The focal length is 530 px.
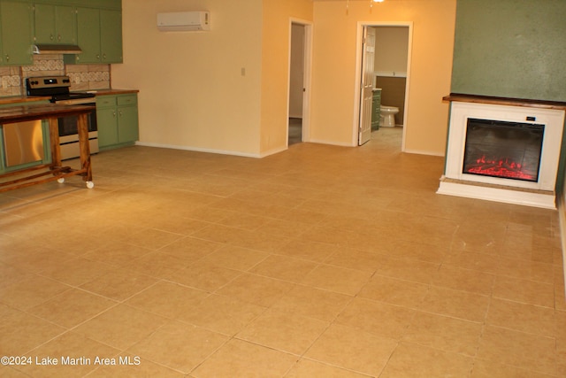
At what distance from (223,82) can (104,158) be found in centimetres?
208

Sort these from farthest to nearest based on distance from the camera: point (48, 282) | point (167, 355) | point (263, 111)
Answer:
1. point (263, 111)
2. point (48, 282)
3. point (167, 355)

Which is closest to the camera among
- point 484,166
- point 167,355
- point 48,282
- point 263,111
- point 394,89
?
point 167,355

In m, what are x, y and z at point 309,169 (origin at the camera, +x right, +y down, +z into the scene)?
(0.36, -0.27, 7.37)

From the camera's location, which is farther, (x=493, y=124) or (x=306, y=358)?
(x=493, y=124)

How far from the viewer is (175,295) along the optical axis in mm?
3502

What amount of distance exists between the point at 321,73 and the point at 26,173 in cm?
503

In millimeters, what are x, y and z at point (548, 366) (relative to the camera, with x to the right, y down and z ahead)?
(1391, 926, 2791)

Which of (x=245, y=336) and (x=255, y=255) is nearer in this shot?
(x=245, y=336)

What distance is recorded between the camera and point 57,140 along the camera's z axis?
621 centimetres

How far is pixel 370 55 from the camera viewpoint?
31.1 feet

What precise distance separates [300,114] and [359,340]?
415 inches

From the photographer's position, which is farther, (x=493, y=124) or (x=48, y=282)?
(x=493, y=124)

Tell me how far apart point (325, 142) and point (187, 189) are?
3894 millimetres

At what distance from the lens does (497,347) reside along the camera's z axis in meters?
2.96

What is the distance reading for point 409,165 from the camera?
25.5ft

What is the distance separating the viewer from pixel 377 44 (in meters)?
12.0

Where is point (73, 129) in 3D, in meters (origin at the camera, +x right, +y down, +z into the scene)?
(-2.94, -0.83, 7.49)

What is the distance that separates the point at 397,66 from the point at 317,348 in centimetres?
992

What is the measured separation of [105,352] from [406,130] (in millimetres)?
6926

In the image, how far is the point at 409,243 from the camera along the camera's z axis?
15.0ft

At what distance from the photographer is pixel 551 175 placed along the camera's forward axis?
583 cm

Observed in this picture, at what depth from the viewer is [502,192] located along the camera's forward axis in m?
5.99
